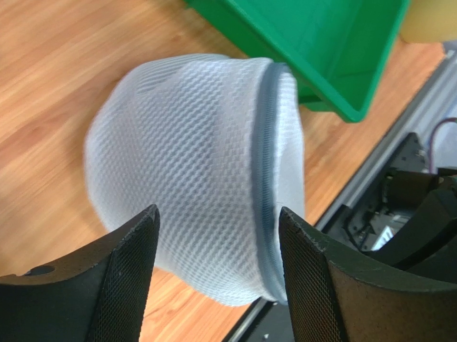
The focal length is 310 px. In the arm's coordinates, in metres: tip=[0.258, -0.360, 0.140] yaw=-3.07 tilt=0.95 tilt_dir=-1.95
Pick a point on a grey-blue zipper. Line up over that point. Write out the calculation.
Grey-blue zipper: at (263, 136)
Where the gripper would land: (218, 213)
Error right in the picture ≈ 0.015 m
Error up in the picture ≈ 0.037 m
Picture right, in the arm's axes = (cos(yaw), sin(yaw)) = (cos(-3.07), sin(-3.07)) = (-0.997, -0.072)
Picture up, in the arm's axes = (-sin(yaw), cos(yaw)) = (0.072, -0.997)
Move = error right × picture right + error up × picture up = 0.015 × (-0.997, -0.072) + 0.037 × (0.072, -0.997) = (-0.012, -0.038) m
New position = tip + move = (0.258, -0.360) + (-0.012, -0.038) = (0.246, -0.398) m
Length of the move = √((-0.012)² + (-0.038)²) = 0.040 m
Already lined up (within 0.02 m)? 0.040 ≥ 0.02, so no
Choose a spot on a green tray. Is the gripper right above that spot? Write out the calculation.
Green tray: at (328, 36)
Where the gripper would land: (218, 213)
Error right in the picture ≈ 0.222 m
Error up in the picture ≈ 0.171 m
Picture right, in the arm's axes = (cos(yaw), sin(yaw)) = (cos(-3.07), sin(-3.07)) = (-0.997, -0.072)
Picture up, in the arm's axes = (-sin(yaw), cos(yaw)) = (0.072, -0.997)
Move = error right × picture right + error up × picture up = 0.222 × (-0.997, -0.072) + 0.171 × (0.072, -0.997) = (-0.209, -0.186) m
New position = tip + move = (0.258, -0.360) + (-0.209, -0.186) = (0.049, -0.546) m
Length of the move = √((-0.209)² + (-0.186)²) = 0.280 m
Lined up (within 0.02 m)? 0.280 ≥ 0.02, so no
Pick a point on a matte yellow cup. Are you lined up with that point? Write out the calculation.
Matte yellow cup: at (441, 20)
Where the gripper would land: (218, 213)
Error right in the picture ≈ 0.362 m
Error up in the picture ≈ 0.202 m
Picture right, in the arm's axes = (cos(yaw), sin(yaw)) = (cos(-3.07), sin(-3.07)) = (-0.997, -0.072)
Picture up, in the arm's axes = (-sin(yaw), cos(yaw)) = (0.072, -0.997)
Move = error right × picture right + error up × picture up = 0.362 × (-0.997, -0.072) + 0.202 × (0.072, -0.997) = (-0.346, -0.227) m
New position = tip + move = (0.258, -0.360) + (-0.346, -0.227) = (-0.088, -0.587) m
Length of the move = √((-0.346)² + (-0.227)²) = 0.414 m
Lined up (within 0.02 m)? 0.414 ≥ 0.02, so no
